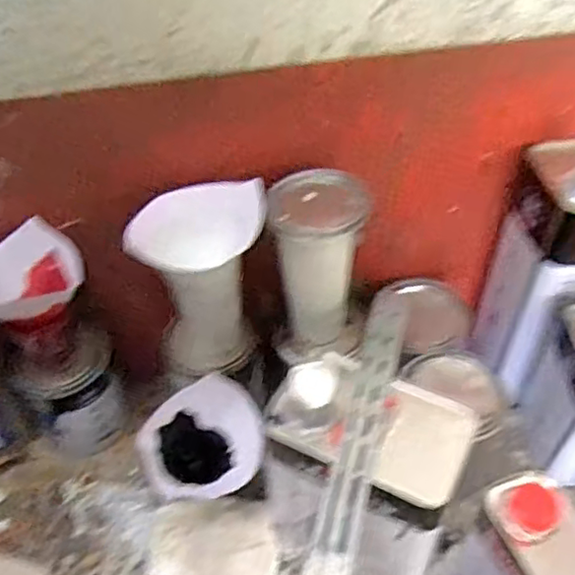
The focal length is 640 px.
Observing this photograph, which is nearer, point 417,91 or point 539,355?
point 417,91

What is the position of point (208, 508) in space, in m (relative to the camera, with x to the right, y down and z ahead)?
(-0.080, 0.224, 0.633)

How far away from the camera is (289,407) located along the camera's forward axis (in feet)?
1.811

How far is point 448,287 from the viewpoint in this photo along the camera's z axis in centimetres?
73.2

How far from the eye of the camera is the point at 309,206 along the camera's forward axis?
1.940ft

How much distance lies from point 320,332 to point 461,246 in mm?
196

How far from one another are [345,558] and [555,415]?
322mm

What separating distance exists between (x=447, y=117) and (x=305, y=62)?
156 mm

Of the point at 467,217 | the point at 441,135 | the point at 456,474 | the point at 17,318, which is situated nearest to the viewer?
the point at 456,474

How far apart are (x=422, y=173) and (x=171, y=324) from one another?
0.999ft

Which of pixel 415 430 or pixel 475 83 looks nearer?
pixel 415 430

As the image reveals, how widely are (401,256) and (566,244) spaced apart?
0.175 m

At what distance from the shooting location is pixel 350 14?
0.525 m

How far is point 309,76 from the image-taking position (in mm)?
576

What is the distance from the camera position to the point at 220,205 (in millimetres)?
618

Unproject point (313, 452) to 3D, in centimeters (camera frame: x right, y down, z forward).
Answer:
(2.2, 13.9, 53.4)

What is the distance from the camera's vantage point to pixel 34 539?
0.664m

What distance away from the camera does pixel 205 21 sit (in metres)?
0.518

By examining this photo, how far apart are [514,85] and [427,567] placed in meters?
0.464

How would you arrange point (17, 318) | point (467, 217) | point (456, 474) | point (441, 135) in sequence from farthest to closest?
point (467, 217), point (441, 135), point (17, 318), point (456, 474)

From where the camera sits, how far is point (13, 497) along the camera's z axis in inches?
27.49

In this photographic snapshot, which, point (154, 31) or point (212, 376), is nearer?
point (154, 31)

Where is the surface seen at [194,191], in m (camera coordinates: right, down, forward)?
(-0.090, -0.092, 0.618)
